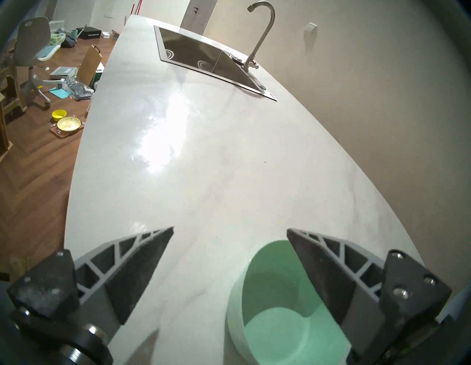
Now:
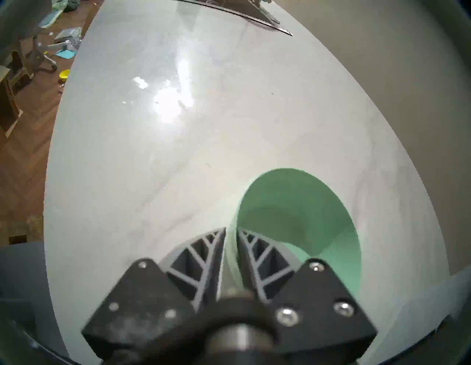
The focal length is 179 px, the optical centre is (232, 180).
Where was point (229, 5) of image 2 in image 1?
[220, 68]
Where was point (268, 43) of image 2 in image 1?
[257, 110]
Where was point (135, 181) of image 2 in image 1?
hidden
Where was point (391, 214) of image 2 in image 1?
hidden
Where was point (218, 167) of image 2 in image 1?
[225, 237]
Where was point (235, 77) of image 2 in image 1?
[232, 146]
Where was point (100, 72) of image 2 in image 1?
[111, 140]
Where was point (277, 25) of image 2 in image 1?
[264, 91]
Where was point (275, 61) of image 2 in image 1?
[263, 128]
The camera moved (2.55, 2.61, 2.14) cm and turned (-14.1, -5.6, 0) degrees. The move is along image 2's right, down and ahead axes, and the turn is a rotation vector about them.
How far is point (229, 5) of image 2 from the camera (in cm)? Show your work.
In image 1: (220, 68)
Lens distortion: too large to triangulate
Depth ≈ 47.6 cm
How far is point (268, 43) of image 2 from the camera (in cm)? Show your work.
In image 1: (257, 110)
Lens distortion: too large to triangulate
Depth ≈ 40.6 cm
